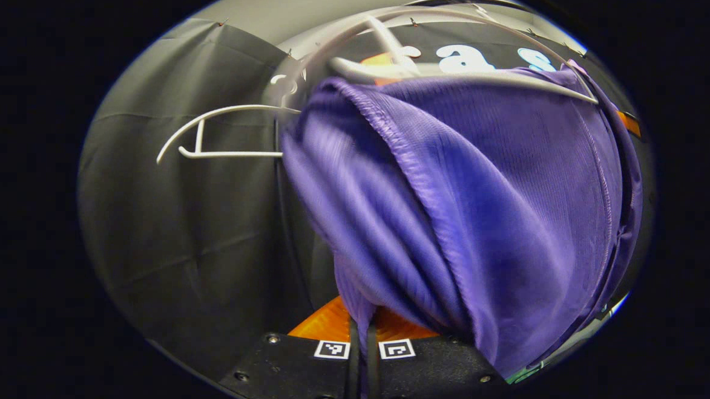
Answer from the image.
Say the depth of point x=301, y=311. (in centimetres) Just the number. 48.9
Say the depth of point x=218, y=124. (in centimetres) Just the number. 37.5
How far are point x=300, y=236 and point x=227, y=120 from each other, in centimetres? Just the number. 46.5
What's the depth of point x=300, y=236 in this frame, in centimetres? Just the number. 60.9
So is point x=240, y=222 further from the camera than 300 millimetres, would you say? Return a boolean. true
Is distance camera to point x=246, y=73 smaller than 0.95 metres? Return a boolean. true
